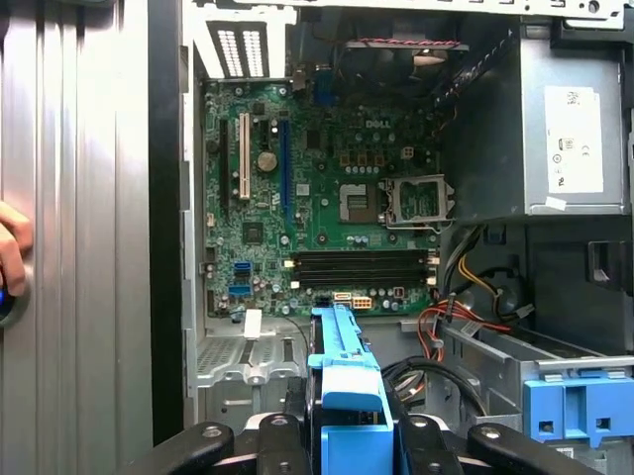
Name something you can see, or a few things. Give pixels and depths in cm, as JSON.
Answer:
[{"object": "motherboard", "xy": [327, 198], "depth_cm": 40.8}, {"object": "blue carrier", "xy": [342, 371], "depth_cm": 13.0}]

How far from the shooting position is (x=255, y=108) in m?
0.400

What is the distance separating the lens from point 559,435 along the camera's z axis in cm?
26.8

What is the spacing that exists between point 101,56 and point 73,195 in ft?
0.492

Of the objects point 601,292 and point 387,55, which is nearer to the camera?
point 387,55

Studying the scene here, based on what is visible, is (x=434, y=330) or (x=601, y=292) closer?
(x=601, y=292)

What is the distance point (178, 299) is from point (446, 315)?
25.2 cm

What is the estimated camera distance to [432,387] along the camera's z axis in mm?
374

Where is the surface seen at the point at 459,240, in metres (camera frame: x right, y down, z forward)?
(0.156, -0.002, 0.429)

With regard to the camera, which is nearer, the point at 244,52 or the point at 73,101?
the point at 244,52

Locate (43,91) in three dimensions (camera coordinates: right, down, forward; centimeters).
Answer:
(-28.6, -15.8, 40.4)

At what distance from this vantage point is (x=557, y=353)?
0.316 meters

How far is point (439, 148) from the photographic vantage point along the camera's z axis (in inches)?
16.62

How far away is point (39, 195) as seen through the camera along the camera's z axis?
402 millimetres

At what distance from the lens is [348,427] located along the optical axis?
0.114m

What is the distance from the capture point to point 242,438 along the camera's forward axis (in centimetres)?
10.7

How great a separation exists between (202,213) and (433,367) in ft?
0.887

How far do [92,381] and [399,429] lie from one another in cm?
40.4
